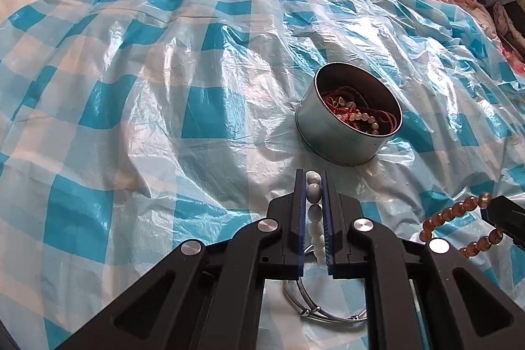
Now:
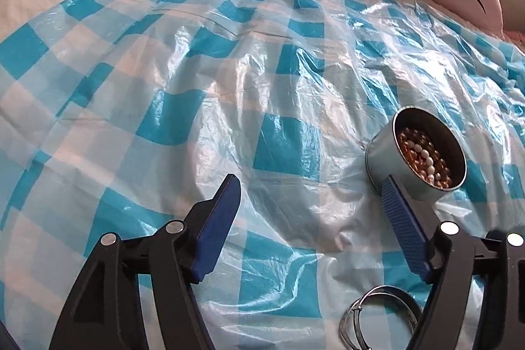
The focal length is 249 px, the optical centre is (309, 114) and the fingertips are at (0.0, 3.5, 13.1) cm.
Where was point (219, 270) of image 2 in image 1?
[151, 232]
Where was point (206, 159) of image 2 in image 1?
[136, 133]
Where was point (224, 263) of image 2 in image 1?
[155, 225]
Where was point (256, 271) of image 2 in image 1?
[187, 232]
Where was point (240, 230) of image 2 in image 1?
[169, 194]
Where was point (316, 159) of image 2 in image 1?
[241, 122]
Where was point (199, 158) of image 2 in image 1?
[131, 133]
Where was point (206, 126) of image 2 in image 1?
[137, 105]
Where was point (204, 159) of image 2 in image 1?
[135, 133]
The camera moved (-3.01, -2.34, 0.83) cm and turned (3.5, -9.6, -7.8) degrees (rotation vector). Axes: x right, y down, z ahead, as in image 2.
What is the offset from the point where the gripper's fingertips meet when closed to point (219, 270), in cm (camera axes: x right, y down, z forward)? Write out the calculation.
In image 1: (151, 232)
Lens distortion: too large to triangulate
Depth ≈ 11.1 cm
Right of the camera ≈ -5.0 cm
Down from the camera ≈ 8.6 cm
Offset = (right, down, depth) − fingertips = (-5.0, 8.6, 11.1) − (0.0, 3.5, 13.1) = (-5.0, 5.1, -2.0) cm
Between the fingers? no
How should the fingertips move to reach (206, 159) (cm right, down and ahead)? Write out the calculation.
In image 1: (136, 133)
Lens distortion: too large to triangulate
Depth ≈ 16.4 cm
Right of the camera ≈ -7.4 cm
Down from the camera ≈ 3.2 cm
Offset = (right, down, depth) − fingertips = (-7.4, 3.2, 16.4) − (0.0, 3.5, 13.1) = (-7.4, -0.3, 3.3) cm
Between the fingers? no
